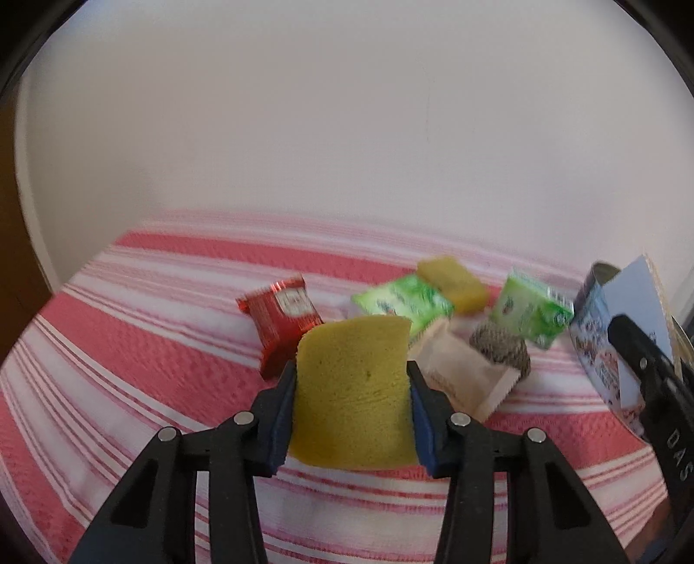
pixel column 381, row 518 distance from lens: 104 mm
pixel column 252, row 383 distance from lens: 166 mm
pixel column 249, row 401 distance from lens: 154 mm
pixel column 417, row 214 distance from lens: 350 mm
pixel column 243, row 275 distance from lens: 263 mm
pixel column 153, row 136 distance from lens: 319 mm
